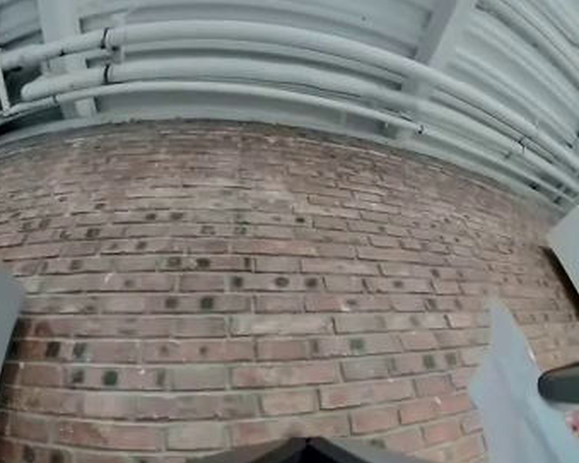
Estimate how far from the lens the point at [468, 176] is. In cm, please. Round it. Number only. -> 144
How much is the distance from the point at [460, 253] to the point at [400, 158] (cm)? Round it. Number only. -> 67
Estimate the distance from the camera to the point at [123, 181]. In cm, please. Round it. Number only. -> 84
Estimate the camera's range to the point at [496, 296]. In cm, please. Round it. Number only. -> 75
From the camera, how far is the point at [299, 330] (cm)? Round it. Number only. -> 55
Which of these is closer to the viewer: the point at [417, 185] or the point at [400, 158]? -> point at [417, 185]
